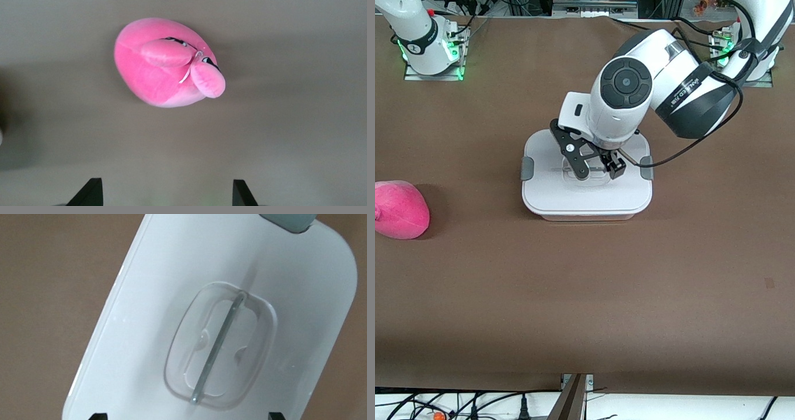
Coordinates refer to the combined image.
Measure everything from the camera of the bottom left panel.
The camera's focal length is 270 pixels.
> What left-right shift would put the TCP in line with the lid near (154,306)?
Just about 0.038 m left.
> fingertips to the handle near (217,347) under 0.19 m?
Yes.
> How far is the lid near (154,306) in front of your fingers, counting only the direction they point?
Approximately 0.101 m.
> In this camera frame, is the lid near (154,306) above or below where the gripper is pointing, i.e. should it move up or down?
Up, in its own frame.
